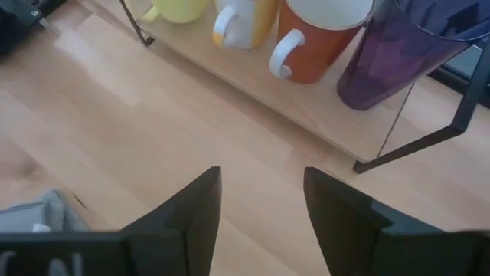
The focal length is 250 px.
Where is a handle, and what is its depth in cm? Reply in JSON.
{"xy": [293, 41], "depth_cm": 25.1}
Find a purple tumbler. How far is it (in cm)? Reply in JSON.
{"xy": [421, 31], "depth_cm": 20.6}
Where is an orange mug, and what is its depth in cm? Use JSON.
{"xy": [320, 23], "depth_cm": 23.9}
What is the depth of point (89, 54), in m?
0.414
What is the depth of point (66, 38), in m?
0.423
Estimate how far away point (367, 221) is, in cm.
6.2
